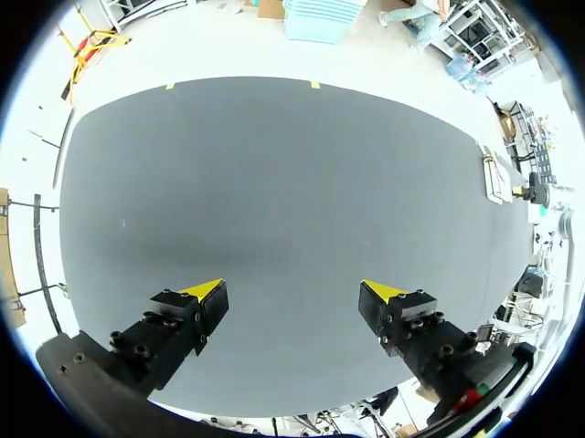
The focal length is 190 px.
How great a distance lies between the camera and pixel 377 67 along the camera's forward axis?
0.31 m

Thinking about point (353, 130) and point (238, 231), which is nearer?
point (238, 231)

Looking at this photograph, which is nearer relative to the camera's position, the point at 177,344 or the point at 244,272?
the point at 177,344

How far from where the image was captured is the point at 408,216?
30.7 centimetres

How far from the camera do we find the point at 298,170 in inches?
10.98

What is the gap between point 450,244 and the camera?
327 mm

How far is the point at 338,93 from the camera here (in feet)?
0.98

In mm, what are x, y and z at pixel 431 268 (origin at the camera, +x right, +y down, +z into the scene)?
(289, 107, 315)

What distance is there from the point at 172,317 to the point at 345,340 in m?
0.31

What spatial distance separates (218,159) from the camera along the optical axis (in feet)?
0.86

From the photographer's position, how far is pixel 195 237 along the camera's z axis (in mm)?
252

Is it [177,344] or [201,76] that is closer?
[177,344]

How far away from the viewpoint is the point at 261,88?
27.6 centimetres

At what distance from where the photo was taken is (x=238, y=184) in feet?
0.87

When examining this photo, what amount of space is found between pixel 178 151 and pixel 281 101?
0.601ft

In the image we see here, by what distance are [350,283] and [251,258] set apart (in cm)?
15.7

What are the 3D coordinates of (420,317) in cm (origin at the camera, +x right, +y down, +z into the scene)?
(5.9, 4.7, 6.7)

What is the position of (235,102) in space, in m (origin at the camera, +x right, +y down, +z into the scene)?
(-0.093, -0.188, 0.268)

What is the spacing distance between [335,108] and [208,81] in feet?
0.77

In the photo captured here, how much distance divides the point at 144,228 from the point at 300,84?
1.171 feet

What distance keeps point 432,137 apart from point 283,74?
1.158ft
